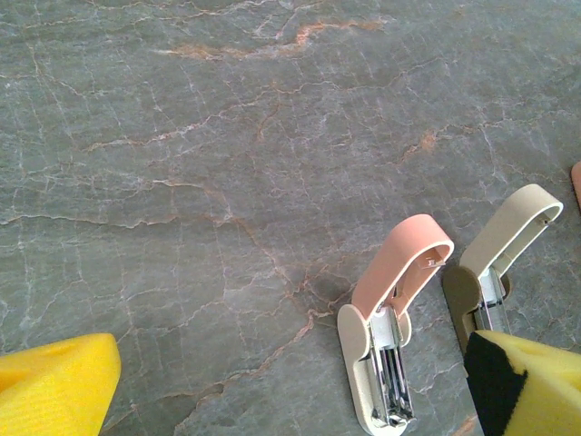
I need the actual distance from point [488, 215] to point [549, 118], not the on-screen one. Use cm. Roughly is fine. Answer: 14
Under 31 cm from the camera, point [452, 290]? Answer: Yes.
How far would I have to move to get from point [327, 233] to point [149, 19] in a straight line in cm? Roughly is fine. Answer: 16
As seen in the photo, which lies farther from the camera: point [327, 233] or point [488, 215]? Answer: point [488, 215]
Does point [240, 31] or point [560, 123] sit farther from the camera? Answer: point [560, 123]
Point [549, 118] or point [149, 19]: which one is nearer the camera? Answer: point [149, 19]
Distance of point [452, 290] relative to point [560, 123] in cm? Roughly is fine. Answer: 23
